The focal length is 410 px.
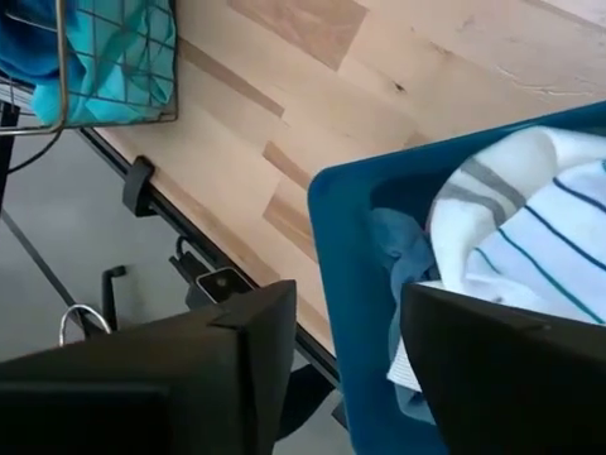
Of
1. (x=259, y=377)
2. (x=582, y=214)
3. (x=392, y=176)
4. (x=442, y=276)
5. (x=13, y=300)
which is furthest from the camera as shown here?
(x=13, y=300)

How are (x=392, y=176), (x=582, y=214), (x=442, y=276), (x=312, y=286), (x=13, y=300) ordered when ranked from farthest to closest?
(x=13, y=300), (x=312, y=286), (x=392, y=176), (x=442, y=276), (x=582, y=214)

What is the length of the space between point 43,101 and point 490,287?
0.348m

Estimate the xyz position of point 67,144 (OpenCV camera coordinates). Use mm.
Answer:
(-1153, -405, 2018)

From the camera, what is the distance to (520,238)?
0.186m

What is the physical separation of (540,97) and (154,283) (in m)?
1.765

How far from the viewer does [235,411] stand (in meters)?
0.061

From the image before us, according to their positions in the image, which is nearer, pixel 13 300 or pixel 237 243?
pixel 237 243

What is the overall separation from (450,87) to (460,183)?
8.4 cm

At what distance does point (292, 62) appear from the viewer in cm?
32.3

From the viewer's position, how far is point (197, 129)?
0.387 m

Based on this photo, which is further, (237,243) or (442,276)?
(237,243)

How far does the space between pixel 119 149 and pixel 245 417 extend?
451mm

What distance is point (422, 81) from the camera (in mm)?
270

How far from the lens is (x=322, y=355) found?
343 millimetres

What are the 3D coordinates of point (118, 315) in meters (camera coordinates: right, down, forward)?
(-0.879, 0.418, 1.957)

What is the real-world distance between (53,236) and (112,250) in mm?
507

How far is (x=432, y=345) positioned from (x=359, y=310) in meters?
0.180

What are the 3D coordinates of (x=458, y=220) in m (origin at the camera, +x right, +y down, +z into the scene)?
(0.082, -0.004, 0.214)

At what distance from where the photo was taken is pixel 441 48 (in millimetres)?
261

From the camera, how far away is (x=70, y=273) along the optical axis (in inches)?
84.08

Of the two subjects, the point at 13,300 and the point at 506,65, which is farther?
the point at 13,300

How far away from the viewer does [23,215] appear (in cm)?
235.2
